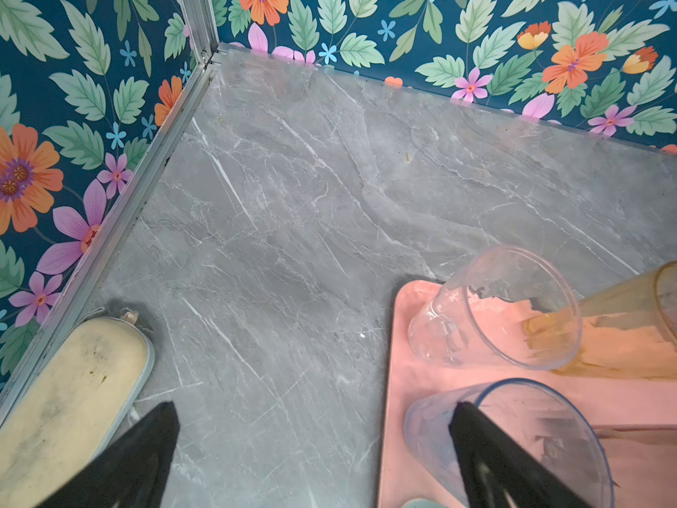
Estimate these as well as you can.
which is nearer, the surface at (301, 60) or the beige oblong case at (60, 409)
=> the beige oblong case at (60, 409)
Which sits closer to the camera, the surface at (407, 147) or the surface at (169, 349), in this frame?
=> the surface at (169, 349)
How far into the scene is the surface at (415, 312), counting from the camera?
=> 33.9 centimetres
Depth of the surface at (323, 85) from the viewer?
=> 48.3 centimetres
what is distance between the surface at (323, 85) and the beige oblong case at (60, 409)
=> 50.9 centimetres
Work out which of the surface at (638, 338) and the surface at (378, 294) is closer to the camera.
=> the surface at (638, 338)
